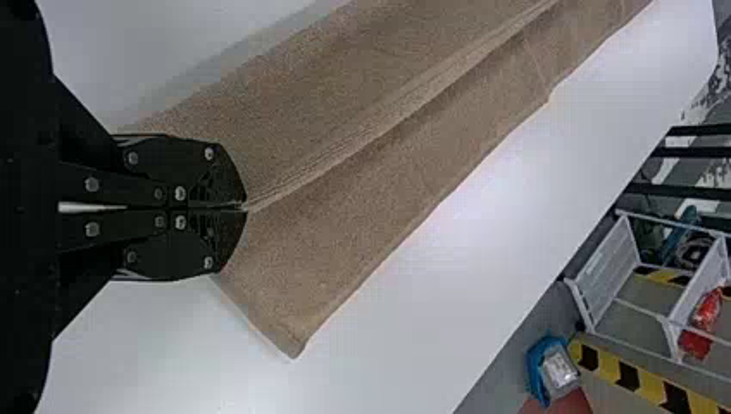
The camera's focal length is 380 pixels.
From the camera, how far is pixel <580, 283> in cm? ~190.0 cm.
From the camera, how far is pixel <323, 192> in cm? ~31.0 cm.
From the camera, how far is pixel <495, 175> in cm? ~41.4 cm.
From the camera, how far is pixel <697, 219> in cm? ~228.1 cm.
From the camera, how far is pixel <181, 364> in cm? ~27.4 cm.
